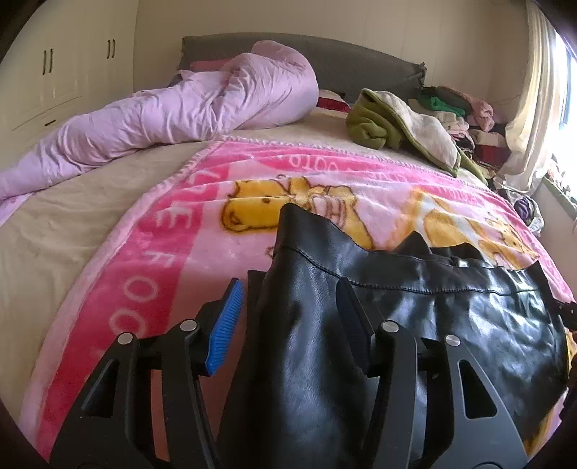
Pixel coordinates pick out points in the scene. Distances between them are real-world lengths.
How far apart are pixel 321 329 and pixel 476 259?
10.11 inches

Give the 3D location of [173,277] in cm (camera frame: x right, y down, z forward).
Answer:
(-11.2, 4.7, 19.4)

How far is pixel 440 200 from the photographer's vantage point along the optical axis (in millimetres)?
408

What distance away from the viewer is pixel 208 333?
2.84 inches

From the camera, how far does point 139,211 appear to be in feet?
0.87

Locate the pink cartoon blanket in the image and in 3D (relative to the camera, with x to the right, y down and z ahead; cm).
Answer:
(173, 253), at (-12.6, 2.6, 22.1)

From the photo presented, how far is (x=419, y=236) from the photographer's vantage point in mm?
240

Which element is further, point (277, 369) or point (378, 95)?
point (378, 95)

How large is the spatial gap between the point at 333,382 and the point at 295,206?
12.4 cm

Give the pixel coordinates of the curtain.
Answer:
(530, 108)

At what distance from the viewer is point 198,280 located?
198mm

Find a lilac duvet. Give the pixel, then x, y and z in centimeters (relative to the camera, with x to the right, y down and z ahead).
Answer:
[173, 119], at (-30.2, -29.0, 47.9)

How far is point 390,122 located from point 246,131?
514 millimetres

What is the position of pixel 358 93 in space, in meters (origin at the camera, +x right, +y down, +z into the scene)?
(0.569, -1.096, 1.487)

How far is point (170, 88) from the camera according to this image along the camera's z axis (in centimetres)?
49.8

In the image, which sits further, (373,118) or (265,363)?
(373,118)

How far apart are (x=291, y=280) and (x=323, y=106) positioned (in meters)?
1.52

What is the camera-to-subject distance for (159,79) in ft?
5.25

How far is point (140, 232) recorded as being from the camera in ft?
0.79

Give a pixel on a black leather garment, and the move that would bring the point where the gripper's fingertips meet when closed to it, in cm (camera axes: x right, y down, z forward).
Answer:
[451,310], offset (13.8, 3.4, 1.0)

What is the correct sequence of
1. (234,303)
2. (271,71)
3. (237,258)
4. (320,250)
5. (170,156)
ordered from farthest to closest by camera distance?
(271,71) > (170,156) > (237,258) > (320,250) > (234,303)
